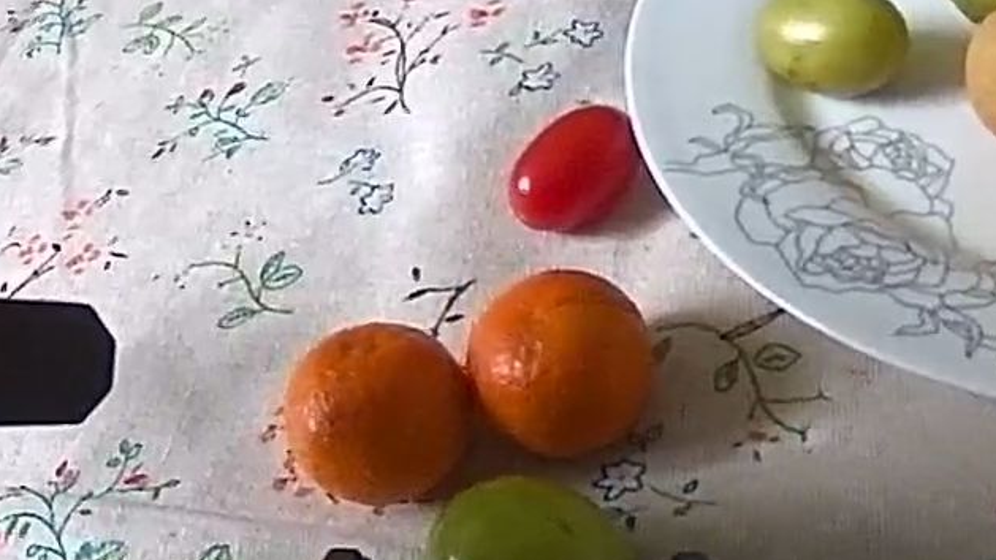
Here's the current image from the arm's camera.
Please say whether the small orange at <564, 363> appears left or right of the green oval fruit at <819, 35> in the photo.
left
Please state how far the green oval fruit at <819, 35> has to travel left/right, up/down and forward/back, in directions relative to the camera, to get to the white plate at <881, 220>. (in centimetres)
right by 0.6, then down by 3.9, then back by 1.7
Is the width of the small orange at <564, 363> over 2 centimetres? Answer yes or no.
yes
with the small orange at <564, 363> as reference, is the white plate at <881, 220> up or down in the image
up
